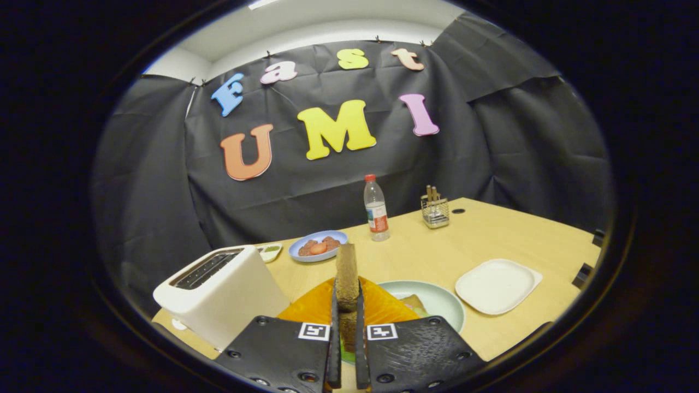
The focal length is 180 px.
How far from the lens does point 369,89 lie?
798 mm

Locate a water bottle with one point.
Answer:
(376, 210)

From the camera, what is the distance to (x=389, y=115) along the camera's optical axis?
0.828 m

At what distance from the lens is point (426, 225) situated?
578mm

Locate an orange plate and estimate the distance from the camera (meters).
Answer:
(382, 308), 0.086 meters

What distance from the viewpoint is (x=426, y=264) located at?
350 mm

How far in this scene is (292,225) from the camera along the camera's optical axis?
2.708ft

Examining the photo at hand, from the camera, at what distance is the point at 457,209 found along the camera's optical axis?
660mm

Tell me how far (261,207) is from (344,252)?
78.6 centimetres

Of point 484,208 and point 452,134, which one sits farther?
point 452,134

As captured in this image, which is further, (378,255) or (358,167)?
(358,167)

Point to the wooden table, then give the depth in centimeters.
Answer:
(437, 251), 39.5 centimeters

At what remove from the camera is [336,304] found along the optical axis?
0.092m

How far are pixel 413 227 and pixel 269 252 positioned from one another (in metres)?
0.541

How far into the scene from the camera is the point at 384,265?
15.73 inches

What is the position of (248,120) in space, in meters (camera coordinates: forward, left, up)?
(0.740, 0.586, 0.499)

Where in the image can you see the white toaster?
(221, 292)

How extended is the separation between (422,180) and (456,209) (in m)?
0.291

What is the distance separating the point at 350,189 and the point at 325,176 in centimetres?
14.2

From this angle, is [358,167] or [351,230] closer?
[351,230]

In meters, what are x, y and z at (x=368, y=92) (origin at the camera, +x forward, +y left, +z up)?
(0.801, -0.079, 0.680)

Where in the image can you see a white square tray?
[498,285]

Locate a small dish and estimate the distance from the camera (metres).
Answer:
[270,251], 0.578 metres
